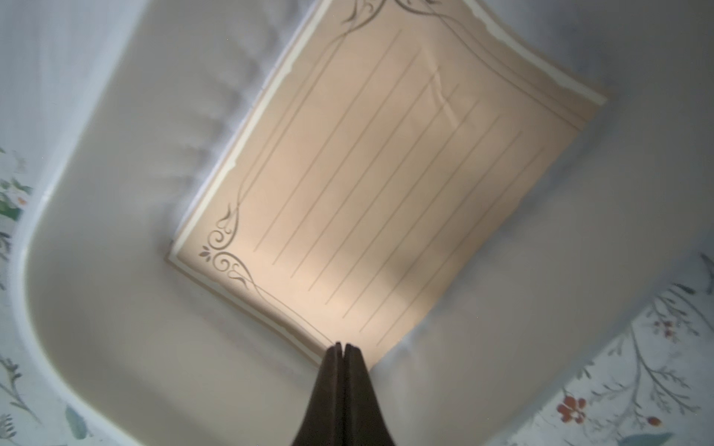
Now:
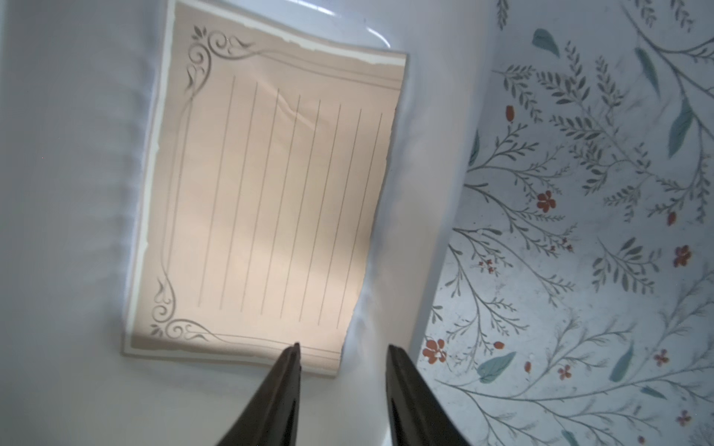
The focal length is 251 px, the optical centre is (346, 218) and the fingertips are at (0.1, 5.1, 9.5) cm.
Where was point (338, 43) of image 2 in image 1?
[529, 45]
